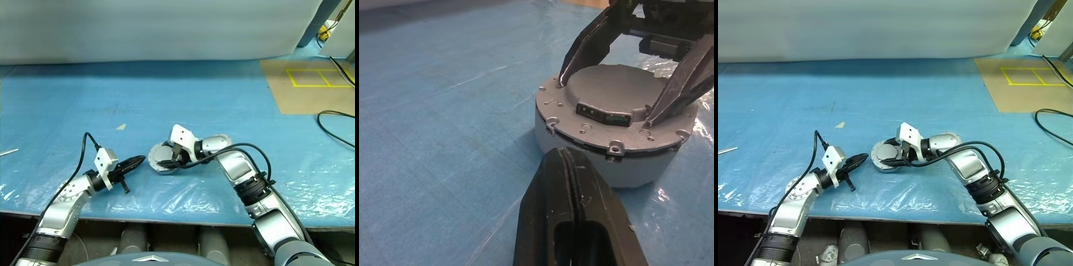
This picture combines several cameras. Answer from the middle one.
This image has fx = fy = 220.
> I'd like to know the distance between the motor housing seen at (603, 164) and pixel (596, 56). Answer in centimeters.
8.1
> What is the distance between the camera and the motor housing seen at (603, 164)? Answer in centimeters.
10.9
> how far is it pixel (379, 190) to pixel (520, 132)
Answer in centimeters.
9.8
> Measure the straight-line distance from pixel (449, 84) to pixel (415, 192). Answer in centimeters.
13.0
